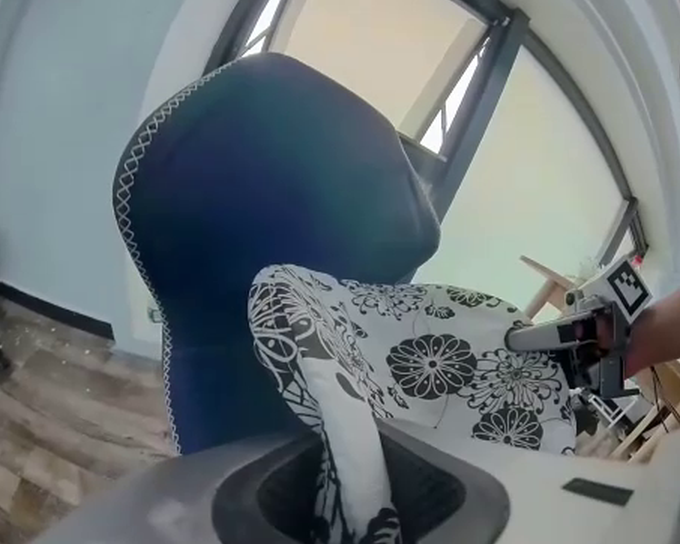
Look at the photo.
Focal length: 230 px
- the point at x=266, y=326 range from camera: 10.8 cm
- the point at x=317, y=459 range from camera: 7.7 cm
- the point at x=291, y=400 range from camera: 9.2 cm
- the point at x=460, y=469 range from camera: 5.1 cm
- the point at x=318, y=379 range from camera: 9.3 cm
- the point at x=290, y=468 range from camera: 6.3 cm
